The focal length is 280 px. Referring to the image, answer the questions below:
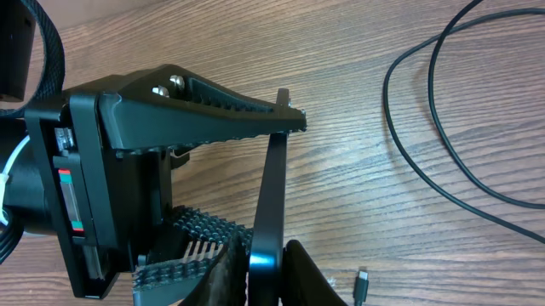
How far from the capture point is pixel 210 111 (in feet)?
0.35

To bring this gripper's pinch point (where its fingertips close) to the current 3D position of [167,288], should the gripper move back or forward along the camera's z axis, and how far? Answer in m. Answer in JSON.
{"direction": "forward", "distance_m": 0.041}

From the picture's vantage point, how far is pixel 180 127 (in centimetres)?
10.3

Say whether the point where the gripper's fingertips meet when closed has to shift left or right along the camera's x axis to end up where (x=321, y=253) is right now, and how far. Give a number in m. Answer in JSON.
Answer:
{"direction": "right", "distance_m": 0.054}

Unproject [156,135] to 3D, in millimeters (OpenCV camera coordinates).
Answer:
(-42, -6, 101)

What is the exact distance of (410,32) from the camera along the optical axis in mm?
310

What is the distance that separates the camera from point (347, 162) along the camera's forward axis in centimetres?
29.9

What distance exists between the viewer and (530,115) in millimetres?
265

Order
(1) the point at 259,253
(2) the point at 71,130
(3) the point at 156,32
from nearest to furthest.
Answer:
1. (1) the point at 259,253
2. (2) the point at 71,130
3. (3) the point at 156,32

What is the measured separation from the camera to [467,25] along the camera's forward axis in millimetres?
295

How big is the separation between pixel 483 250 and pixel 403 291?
8.2 centimetres

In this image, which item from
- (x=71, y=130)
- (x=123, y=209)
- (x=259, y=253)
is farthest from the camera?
(x=123, y=209)

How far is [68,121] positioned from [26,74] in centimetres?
9.6

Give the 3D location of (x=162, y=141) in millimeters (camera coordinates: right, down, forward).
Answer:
(-40, -4, 103)

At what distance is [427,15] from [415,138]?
5.70 inches

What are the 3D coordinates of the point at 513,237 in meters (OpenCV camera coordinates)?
(0.221, 0.078, 0.249)

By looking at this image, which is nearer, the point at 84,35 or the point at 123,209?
the point at 123,209

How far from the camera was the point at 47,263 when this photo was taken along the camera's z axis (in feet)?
1.21

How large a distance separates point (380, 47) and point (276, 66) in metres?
0.12

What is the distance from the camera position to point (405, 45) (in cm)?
30.8

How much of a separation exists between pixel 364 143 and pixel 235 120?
22.1cm

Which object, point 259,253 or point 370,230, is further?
point 370,230

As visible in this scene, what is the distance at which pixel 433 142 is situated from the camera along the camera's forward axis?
282mm

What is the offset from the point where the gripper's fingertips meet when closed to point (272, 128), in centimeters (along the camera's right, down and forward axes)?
(0.1, -4.5, 2.3)

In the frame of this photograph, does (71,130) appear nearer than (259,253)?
No

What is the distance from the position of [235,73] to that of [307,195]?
0.18m

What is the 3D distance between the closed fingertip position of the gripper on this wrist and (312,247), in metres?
0.21
